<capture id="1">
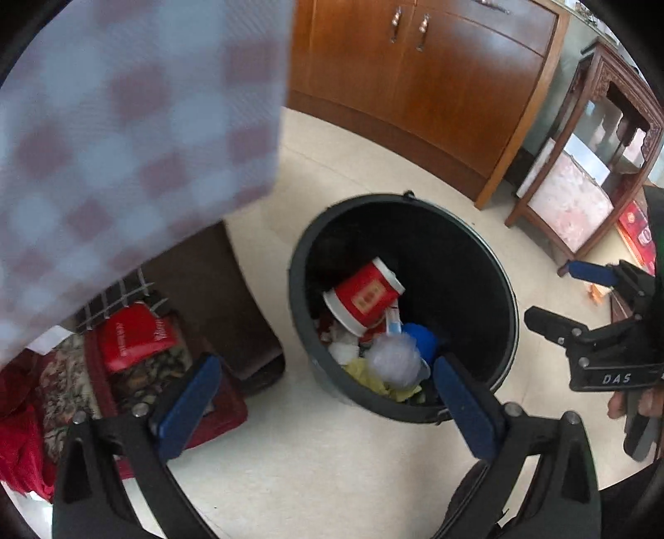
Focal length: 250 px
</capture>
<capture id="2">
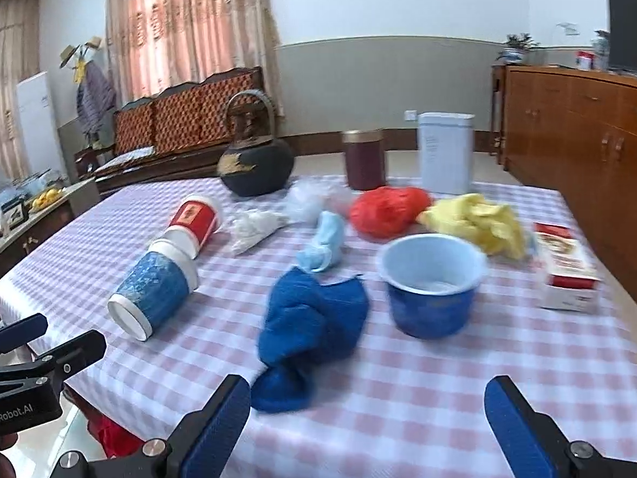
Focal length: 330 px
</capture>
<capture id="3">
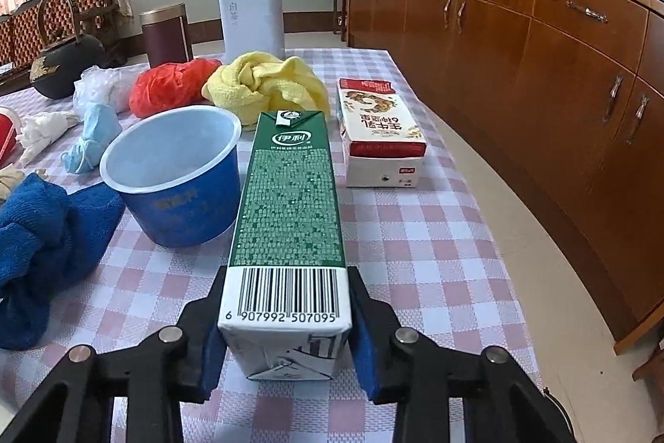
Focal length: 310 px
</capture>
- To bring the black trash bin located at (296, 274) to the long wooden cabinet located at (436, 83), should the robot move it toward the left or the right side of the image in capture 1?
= right
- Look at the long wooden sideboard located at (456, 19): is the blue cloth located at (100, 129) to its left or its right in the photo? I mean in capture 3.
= left
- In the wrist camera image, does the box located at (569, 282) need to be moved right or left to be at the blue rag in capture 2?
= left
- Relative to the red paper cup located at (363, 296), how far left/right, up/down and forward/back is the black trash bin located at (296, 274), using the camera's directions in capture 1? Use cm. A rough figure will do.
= 7 to the left; 2 up; 7 back
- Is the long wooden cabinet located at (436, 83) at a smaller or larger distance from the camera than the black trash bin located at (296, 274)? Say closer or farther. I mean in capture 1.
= farther
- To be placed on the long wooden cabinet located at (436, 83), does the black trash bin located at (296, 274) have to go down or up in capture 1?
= up
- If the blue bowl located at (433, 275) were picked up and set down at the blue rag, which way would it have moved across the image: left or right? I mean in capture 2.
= left
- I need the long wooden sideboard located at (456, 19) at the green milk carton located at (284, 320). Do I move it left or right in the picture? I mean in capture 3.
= left
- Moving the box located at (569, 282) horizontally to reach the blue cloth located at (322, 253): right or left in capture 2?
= left
